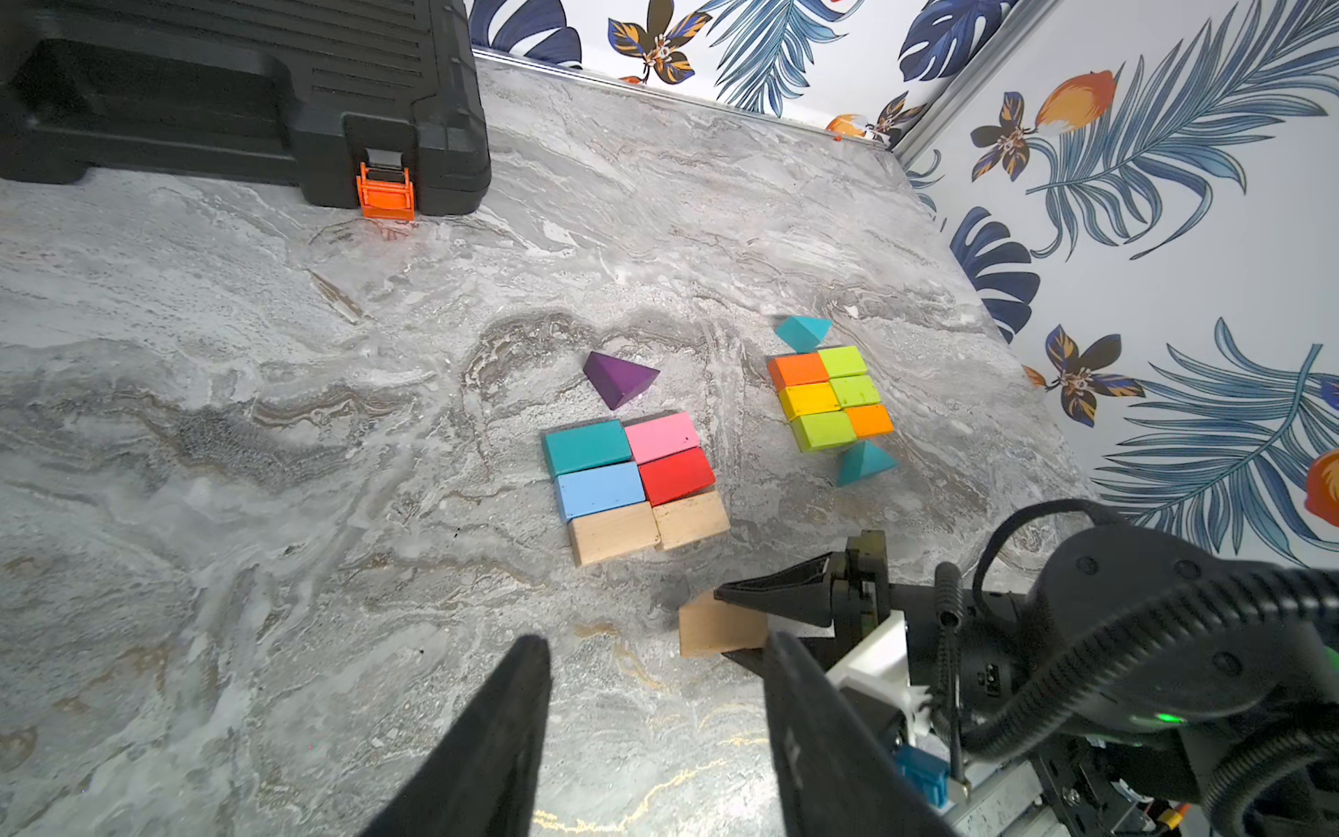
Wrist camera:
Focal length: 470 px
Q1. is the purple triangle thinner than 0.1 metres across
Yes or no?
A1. yes

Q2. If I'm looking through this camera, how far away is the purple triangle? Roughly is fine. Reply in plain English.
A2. It's about 0.38 metres away.

